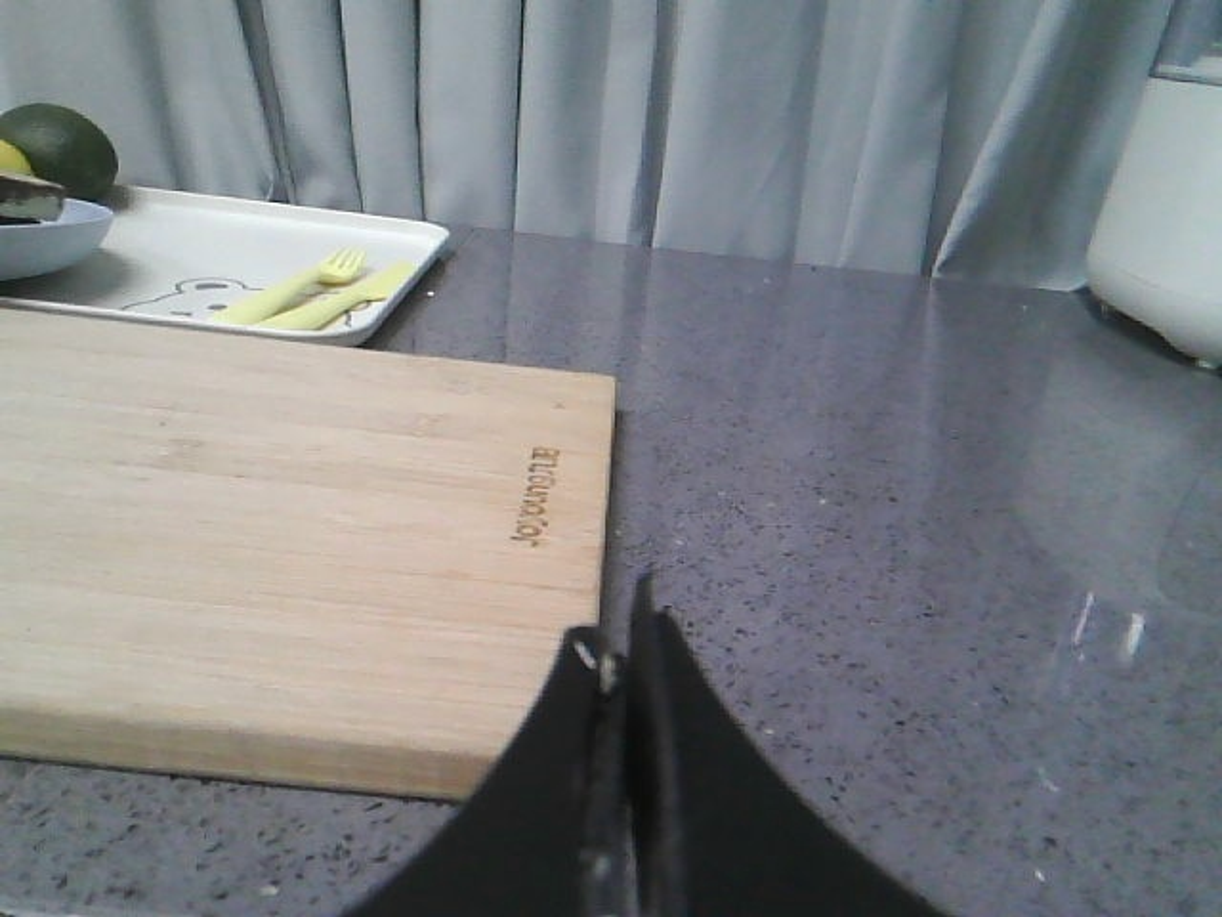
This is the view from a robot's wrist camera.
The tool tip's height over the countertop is 0.090 m.
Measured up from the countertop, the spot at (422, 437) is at 0.018 m.
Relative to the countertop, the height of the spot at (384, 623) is 0.017 m.
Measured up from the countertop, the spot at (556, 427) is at 0.017 m.
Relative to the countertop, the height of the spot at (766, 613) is 0.000 m.
